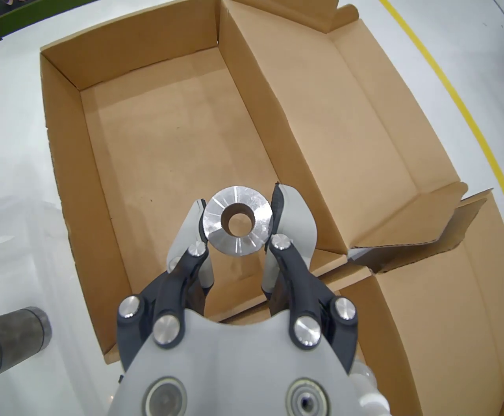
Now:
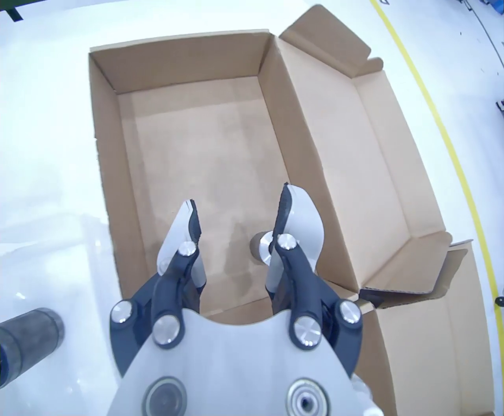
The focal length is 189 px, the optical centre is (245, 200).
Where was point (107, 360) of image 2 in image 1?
[93, 355]
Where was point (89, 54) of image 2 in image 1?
[41, 53]
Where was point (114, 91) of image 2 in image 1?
[76, 88]
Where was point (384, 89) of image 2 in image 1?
[363, 38]
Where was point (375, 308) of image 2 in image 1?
[373, 273]
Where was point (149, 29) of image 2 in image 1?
hidden
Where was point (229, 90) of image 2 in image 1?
[190, 66]
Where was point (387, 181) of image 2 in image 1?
[381, 135]
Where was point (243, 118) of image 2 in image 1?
[207, 91]
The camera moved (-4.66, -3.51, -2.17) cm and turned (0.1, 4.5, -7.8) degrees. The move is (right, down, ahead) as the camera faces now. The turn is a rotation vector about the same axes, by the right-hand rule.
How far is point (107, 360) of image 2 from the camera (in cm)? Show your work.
In image 1: (93, 355)
Lens distortion: too large to triangulate
Depth ≈ 19.7 cm
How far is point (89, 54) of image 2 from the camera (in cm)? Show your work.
In image 1: (41, 53)
Lens distortion: too large to triangulate
Depth ≈ 18.5 cm
